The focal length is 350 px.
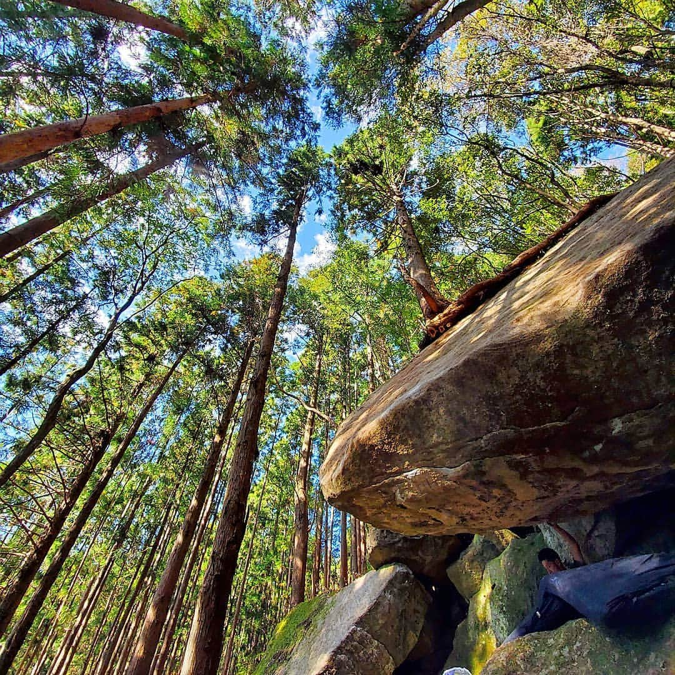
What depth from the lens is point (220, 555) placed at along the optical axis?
377 centimetres

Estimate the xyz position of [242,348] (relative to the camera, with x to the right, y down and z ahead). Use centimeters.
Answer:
(-290, 33, 1059)

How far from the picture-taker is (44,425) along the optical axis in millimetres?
5895

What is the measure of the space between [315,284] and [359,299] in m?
2.68

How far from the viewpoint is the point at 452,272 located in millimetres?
8711

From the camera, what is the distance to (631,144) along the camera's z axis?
613cm

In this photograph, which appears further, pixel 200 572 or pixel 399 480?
pixel 200 572

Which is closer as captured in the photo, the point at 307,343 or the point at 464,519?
the point at 464,519

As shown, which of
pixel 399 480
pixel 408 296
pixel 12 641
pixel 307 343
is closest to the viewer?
pixel 399 480

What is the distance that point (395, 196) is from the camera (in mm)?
7723

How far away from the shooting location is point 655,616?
2.33 meters

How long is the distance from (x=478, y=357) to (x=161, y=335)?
33.8ft

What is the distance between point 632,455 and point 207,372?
31.0 ft

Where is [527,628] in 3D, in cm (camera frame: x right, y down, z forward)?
(166, 254, 304)

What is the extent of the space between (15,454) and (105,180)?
6698 millimetres

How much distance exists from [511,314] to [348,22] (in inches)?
277

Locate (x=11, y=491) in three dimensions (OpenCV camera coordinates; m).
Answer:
(-8.85, 4.18, 9.45)

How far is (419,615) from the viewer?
4.88 m

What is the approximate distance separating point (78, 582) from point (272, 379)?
1484cm

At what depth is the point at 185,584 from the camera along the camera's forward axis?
11625 millimetres

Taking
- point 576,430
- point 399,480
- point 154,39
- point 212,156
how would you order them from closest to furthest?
point 576,430 → point 399,480 → point 154,39 → point 212,156

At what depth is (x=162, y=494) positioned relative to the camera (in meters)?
15.2

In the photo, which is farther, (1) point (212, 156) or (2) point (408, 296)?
(2) point (408, 296)
